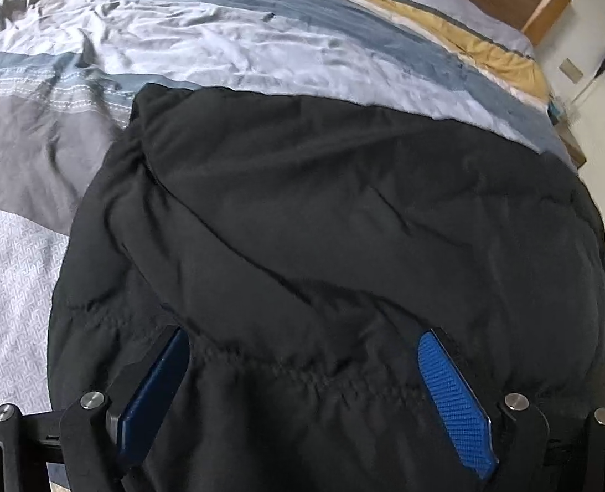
How far back from the lens is the surface at <139, 287>?
Somewhere near 16.1 centimetres.
the depth at the surface at <523, 181>?
18.0 centimetres.
which one closer to camera, the surface at <563, 266> or the surface at <478, 39>?
Closer: the surface at <563, 266>
Distance from camera: which is greater, the surface at <163, 288> or the surface at <496, 418>?
The surface at <163, 288> is deeper.
the surface at <268, 1> further than 30 centimetres from cam
Yes
What is the Euclidean distance between the surface at <523, 181> and the surface at <478, 39>?
It's about 115.7 centimetres.
